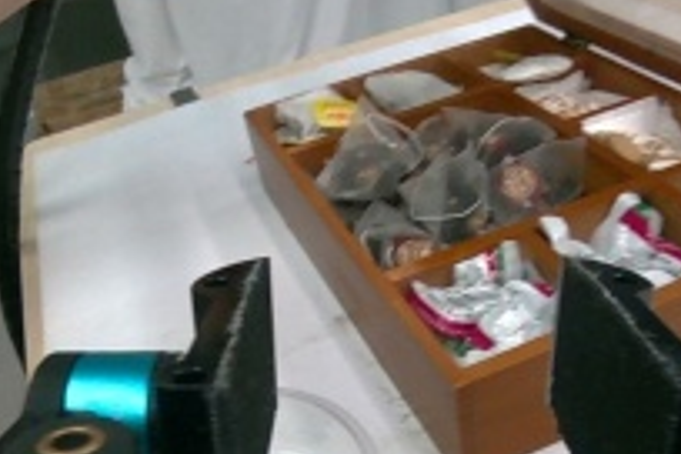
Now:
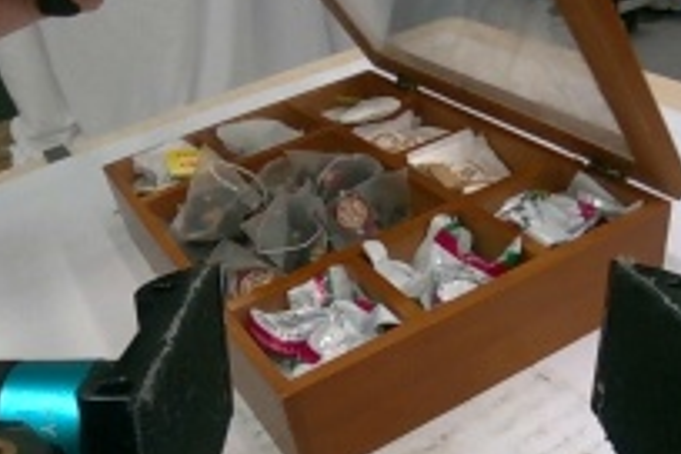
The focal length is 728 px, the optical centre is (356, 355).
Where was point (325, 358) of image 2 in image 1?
[500, 346]
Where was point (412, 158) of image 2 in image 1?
[587, 125]
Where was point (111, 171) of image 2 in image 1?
[253, 118]
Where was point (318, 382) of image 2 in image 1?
[496, 372]
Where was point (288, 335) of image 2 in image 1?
[456, 315]
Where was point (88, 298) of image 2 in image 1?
[220, 252]
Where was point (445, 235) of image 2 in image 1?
[633, 216]
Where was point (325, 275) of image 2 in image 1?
[496, 250]
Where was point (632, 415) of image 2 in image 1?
on the gripper
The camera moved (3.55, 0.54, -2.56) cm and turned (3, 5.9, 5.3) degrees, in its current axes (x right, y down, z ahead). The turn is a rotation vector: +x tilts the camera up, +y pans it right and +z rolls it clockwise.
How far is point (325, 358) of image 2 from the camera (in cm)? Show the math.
In image 1: (500, 346)
Lens distortion: small
Without the rotation = (500, 346) rotated by (-3, -5.9, -5.3) degrees = (424, 374)
Shift in x = 424 - 325 = 99 px
Pixels from centre = 424 - 356 = 68 px
Depth = (focal length * move right - pixels from centre * move ahead) / shift = (728 * 3.55 - 68 * (-2.56)) / 99 = (2584.4 - (-174.08)) / 99 = 2758.48 / 99 = 27.9 cm
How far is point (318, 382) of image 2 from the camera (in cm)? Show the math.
In image 1: (496, 372)
Lens distortion: small
Without the rotation = (496, 372) rotated by (-3, -5.9, -5.3) degrees = (423, 400)
Shift in x = 423 - 318 = 105 px
Pixels from centre = 423 - 356 = 67 px
Depth = (focal length * move right - pixels from centre * move ahead) / shift = (728 * 3.55 - 67 * (-2.56)) / 105 = (2584.4 - (-171.52)) / 105 = 2755.92 / 105 = 26.2 cm
